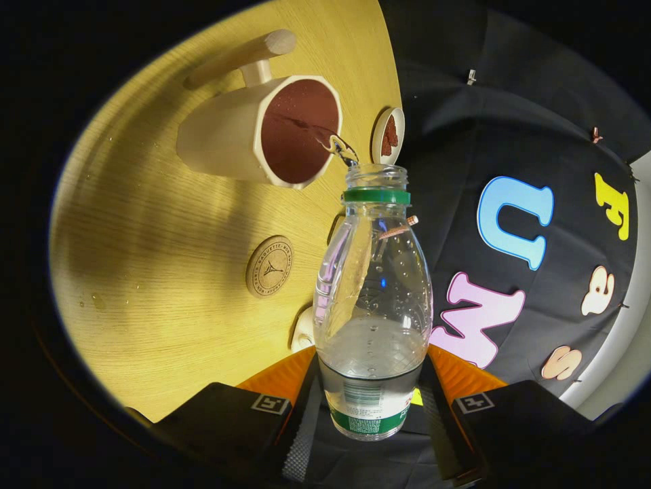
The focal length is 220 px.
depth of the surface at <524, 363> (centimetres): 43
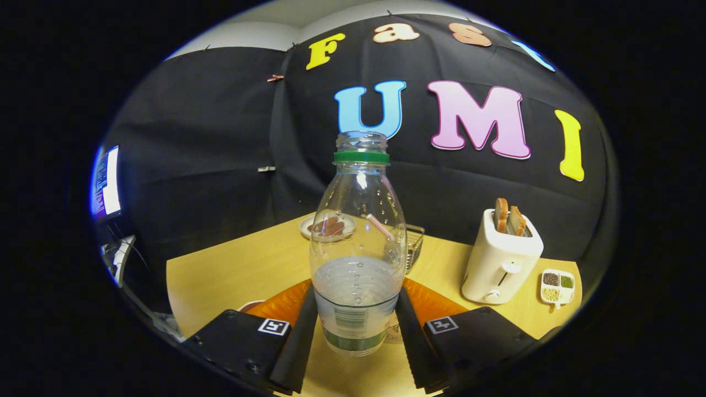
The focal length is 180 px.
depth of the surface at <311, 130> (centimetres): 82
